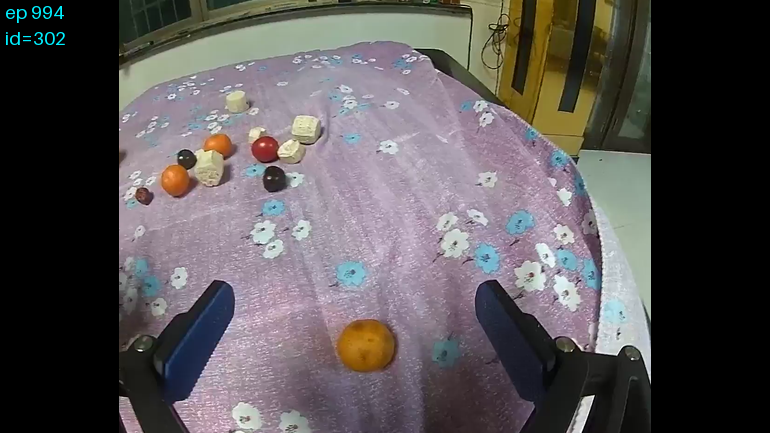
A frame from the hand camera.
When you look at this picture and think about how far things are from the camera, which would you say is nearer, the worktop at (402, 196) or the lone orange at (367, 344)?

The lone orange.

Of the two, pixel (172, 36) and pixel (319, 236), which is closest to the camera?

Pixel (319, 236).

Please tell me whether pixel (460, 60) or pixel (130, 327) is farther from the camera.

Pixel (460, 60).

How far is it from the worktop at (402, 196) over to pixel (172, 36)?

154.1 centimetres.

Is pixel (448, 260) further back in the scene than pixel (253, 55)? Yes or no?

No.

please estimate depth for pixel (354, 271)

19.7 centimetres.

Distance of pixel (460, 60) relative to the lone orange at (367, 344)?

147.8 centimetres.

